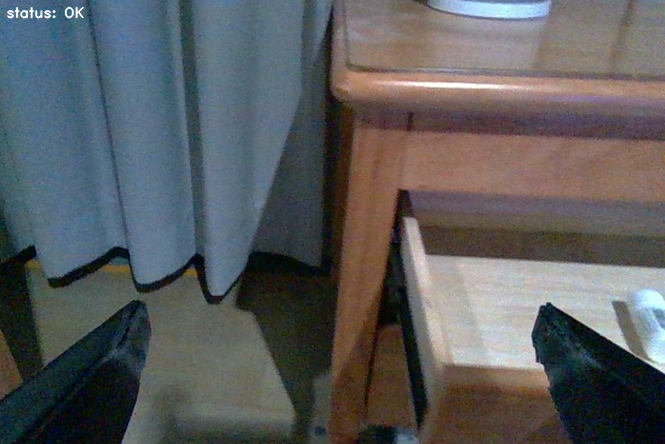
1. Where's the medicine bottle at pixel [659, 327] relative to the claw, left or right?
Right
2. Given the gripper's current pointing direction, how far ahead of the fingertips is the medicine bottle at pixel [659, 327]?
146 mm
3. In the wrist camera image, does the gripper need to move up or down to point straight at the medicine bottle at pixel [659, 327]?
Down
